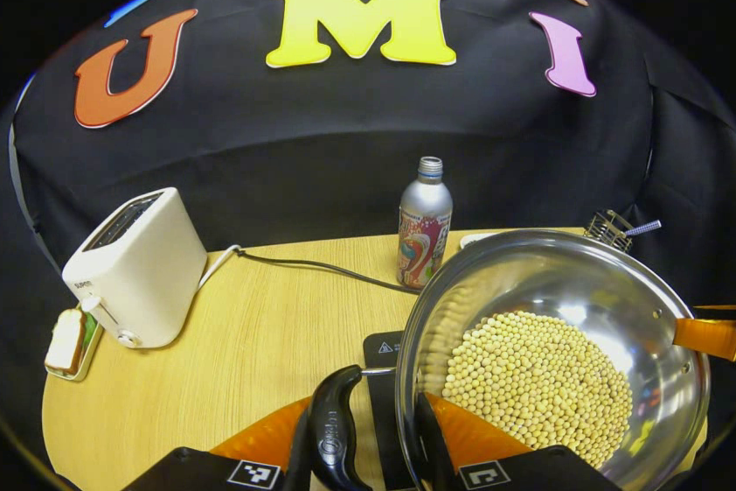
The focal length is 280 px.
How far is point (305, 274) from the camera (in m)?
0.383
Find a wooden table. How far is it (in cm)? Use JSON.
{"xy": [240, 354], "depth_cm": 27.5}
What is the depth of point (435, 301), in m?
0.150
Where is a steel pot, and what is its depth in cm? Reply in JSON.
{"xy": [572, 284], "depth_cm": 19.1}
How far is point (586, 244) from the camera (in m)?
0.173
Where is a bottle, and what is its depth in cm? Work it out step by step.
Location: (424, 223)
Edges: (399, 222), (449, 224)
Size in pixels = sqrt((449 - 399)^2 + (224 - 222)^2) = 50 px
Physical size: about 5.3 cm
Distance = focal length * physical size / size in pixels = 280 * 5.3 / 50 = 29.7 cm
